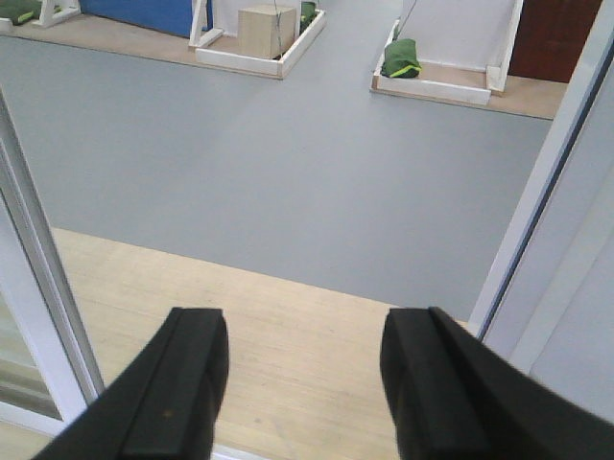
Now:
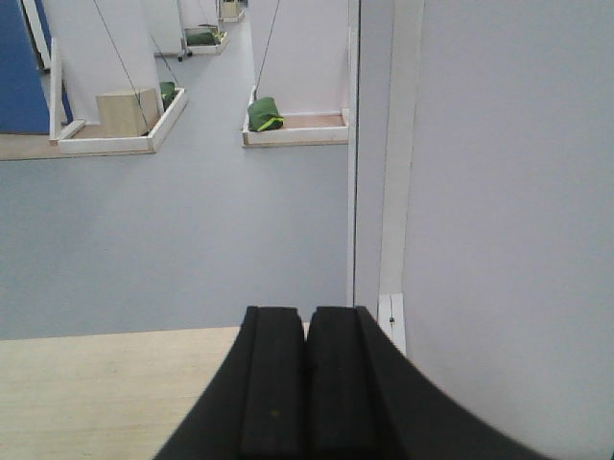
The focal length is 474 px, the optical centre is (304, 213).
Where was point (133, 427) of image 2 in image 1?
hidden
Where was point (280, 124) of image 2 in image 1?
[416, 73]
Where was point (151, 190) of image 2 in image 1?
[271, 120]
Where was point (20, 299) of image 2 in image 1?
[139, 205]
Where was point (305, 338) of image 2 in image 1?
on the gripper
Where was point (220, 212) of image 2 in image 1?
[333, 159]
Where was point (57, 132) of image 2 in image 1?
[196, 38]
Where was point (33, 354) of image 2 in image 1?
[142, 262]
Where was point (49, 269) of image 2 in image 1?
[168, 181]
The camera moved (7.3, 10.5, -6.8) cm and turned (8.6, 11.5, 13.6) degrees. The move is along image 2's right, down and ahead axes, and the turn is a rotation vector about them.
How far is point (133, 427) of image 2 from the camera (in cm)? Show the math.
Match in image 1: hidden, so can't triangulate
Estimated depth ≈ 114.4 cm
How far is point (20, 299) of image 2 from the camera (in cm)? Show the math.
Match in image 1: (139, 205)
Lens distortion: small
With the camera's turn undone = (139, 205) rotated by (-8.6, -11.5, -13.6) degrees = (32, 335)
Disparity in y = 335 - 299 = 36 px
Pixels from centre = 335 - 213 = 122 px
Depth = (focal length * move down - pixels from centre * move ahead) / disparity = (474 * 10.5 - 122 * (-6.8)) / 36 = (4977 - (-829.6)) / 36 = 5806.6 / 36 = 161.3 cm
